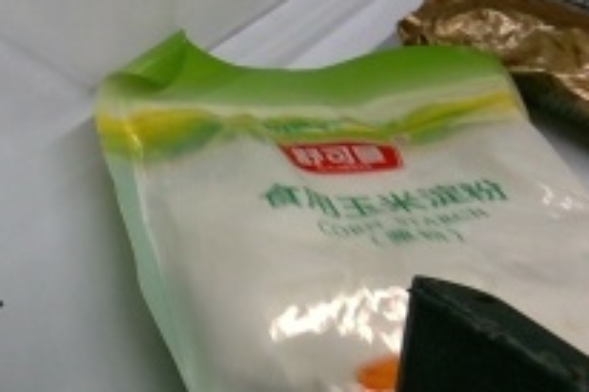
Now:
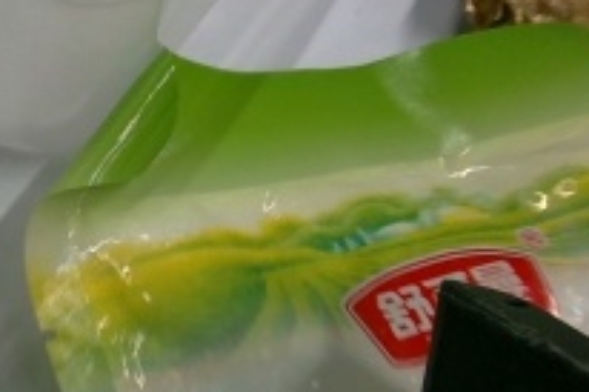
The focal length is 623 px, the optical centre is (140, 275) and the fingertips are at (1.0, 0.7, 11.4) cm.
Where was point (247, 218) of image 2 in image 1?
[223, 112]
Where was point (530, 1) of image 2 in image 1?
[441, 35]
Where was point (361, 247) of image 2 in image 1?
[287, 132]
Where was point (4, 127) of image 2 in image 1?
[94, 69]
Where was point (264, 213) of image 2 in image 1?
[234, 113]
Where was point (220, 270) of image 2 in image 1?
[198, 119]
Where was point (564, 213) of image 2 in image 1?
[424, 124]
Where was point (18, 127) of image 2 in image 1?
[101, 68]
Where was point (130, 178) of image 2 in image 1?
[159, 93]
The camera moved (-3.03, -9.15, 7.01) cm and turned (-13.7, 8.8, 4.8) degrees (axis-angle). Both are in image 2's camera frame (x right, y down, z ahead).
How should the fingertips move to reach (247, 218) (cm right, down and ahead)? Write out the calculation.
Same point in image 1: (223, 112)
Lens distortion: small
Without the rotation = (223, 112) rotated by (13.7, -8.8, -4.8) degrees = (108, -63)
Disparity in y = -63 − 218 = -281 px
Pixels from centre = -63 − 275 = -338 px
Depth = (focal length × move down − pixels from centre × move ahead) ÷ disparity = (623 × (-9.15) − (-338) × 7.01) ÷ (-281) = (-5700.45 − (-2369.38)) ÷ (-281) = -3331.07 ÷ (-281) = 11.9 cm
Right of the camera = (x − centre x) × depth ÷ focal length = (247 − 140) × 11.9 ÷ 623 = 2.0 cm
Down from the camera = (y − centre y) × depth ÷ focal length = (218 − 275) × 11.9 ÷ 623 = -1.1 cm
From the fingertips = (right, down, depth) − fingertips = (2.0, -1.1, 11.9) − (1.0, 0.7, 11.4) = (1.0, -1.8, 0.5) cm
Would closing now pinch that exact spot? maybe
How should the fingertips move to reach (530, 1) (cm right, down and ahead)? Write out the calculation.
Same point in image 1: (441, 35)
Lens distortion: small
Without the rotation = (441, 35) rotated by (13.7, -8.8, -4.8) degrees = (333, -159)
Disparity in x = 333 − 530 = -197 px
Pixels from centre = 333 − 140 = 193 px
Depth = (focal length × move right − pixels from centre × move ahead) ÷ disparity = (623 × (-3.03) − 193 × 7.01) ÷ (-197) = (-1887.69 − 1352.93) ÷ (-197) = -3240.62 ÷ (-197) = 16.4 cm
Right of the camera ≈ 10.4 cm
Down from the camera ≈ -7.3 cm
From the fingertips = (right, down, depth) − fingertips = (10.4, -7.3, 16.4) − (1.0, 0.7, 11.4) = (9.4, -8.0, 5.0) cm
Would closing now pinch that exact spot? no
